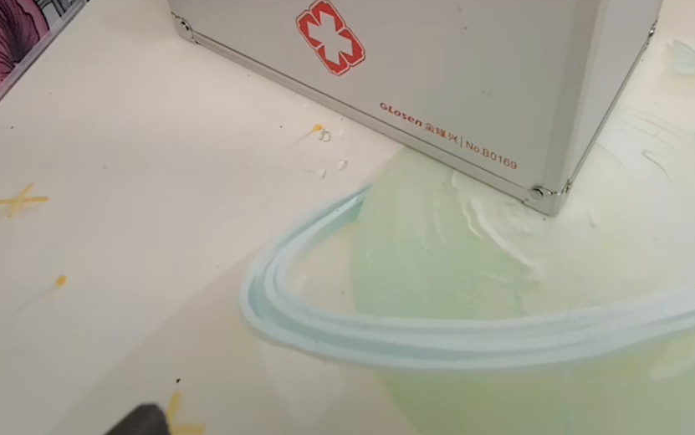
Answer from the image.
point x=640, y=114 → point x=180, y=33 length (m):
0.276
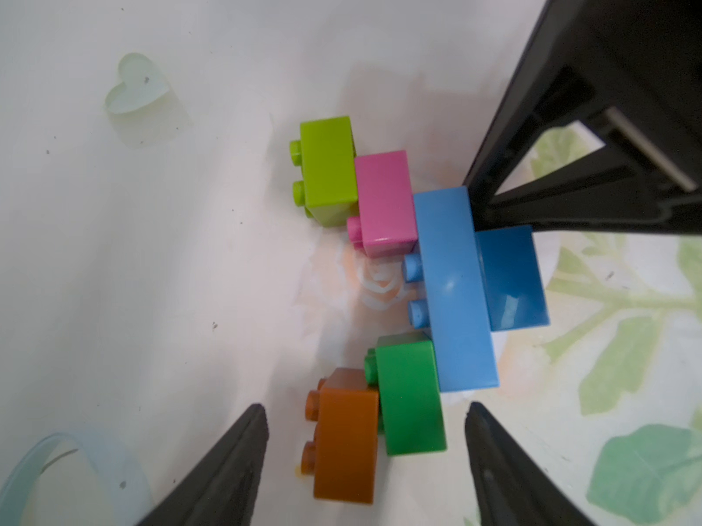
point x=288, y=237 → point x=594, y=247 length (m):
0.143
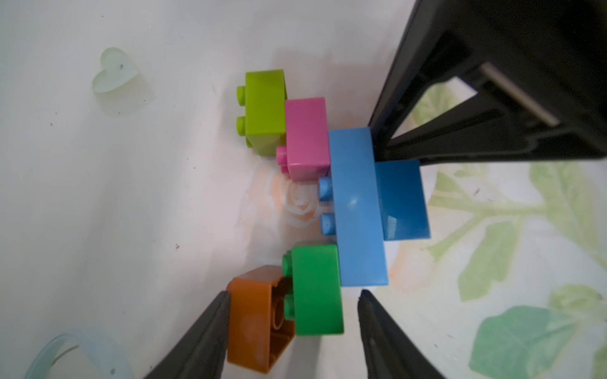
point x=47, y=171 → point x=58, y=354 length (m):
0.112
